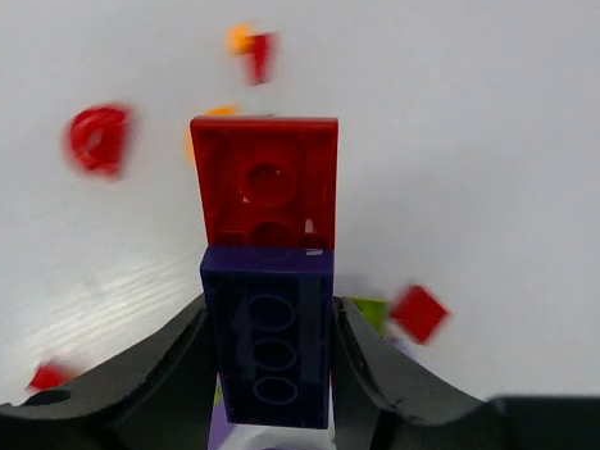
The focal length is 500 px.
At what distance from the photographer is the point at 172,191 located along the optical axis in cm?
36.4

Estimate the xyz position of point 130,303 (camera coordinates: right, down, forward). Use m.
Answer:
(-0.118, 0.054, 0.345)

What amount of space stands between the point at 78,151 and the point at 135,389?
0.310 metres

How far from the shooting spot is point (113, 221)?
1.154 feet

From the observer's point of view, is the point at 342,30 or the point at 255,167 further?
the point at 342,30

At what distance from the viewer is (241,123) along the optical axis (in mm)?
108

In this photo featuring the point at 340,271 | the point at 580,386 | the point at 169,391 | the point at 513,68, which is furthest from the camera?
the point at 513,68

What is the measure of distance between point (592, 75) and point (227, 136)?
1.524 ft

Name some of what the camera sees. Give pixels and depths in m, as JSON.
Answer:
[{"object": "dark purple brick", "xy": [269, 339], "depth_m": 0.125}, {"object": "red plate", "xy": [266, 178], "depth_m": 0.115}]

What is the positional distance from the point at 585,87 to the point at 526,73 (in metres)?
0.060

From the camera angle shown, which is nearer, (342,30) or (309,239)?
(309,239)

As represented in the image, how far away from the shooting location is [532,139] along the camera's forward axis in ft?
1.431

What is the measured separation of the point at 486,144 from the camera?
0.425 m

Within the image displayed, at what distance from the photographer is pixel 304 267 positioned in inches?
4.59

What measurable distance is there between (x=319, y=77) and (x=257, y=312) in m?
0.312

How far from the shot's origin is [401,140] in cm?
40.9

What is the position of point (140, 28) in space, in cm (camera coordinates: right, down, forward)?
(-12.0, -14.7, 37.8)

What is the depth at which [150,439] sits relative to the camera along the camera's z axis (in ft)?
0.250
